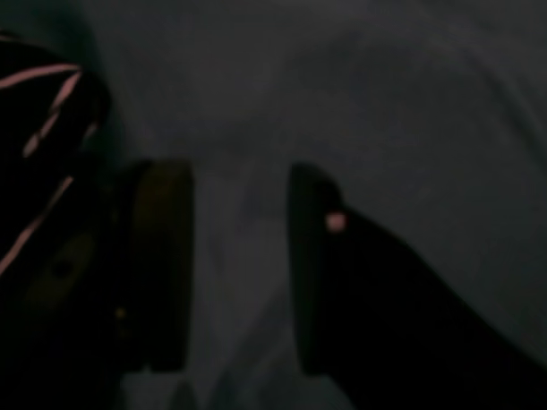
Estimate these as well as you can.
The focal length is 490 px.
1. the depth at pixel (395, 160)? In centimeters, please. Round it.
About 21 centimeters from the camera.
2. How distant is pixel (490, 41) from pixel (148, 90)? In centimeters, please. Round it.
Estimated: 15 centimeters.
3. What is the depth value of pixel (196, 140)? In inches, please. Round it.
9 inches, roughly.
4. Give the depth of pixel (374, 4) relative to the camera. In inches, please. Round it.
Maybe 9 inches.
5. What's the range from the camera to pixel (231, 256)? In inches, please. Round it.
About 8 inches from the camera.
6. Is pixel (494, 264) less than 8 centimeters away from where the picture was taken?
no
